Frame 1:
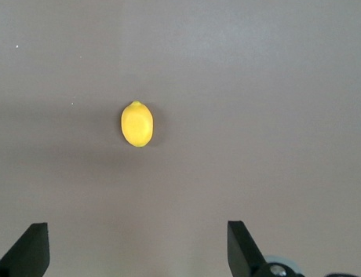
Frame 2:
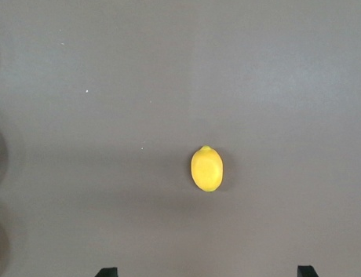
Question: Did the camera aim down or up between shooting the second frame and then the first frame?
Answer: down

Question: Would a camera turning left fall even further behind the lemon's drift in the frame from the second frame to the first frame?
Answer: no

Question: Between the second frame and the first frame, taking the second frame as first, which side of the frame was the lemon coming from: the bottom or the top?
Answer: the bottom

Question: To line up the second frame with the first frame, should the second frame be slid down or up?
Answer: up

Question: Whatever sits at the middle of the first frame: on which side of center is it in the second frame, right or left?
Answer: right

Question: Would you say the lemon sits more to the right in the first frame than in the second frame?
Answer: no

